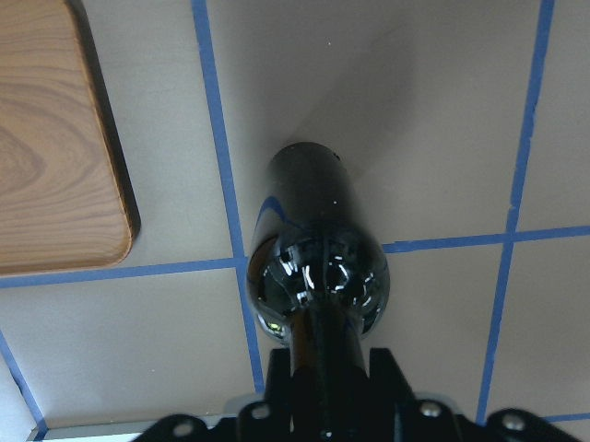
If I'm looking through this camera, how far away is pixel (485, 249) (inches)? 15.2 inches
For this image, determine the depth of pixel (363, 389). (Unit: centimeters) 13.8 centimeters
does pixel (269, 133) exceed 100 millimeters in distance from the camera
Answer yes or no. yes
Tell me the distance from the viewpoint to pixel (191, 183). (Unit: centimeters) 34.8 centimeters
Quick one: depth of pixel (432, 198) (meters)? 0.362 meters
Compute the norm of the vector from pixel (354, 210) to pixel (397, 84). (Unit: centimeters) 13.7 centimeters
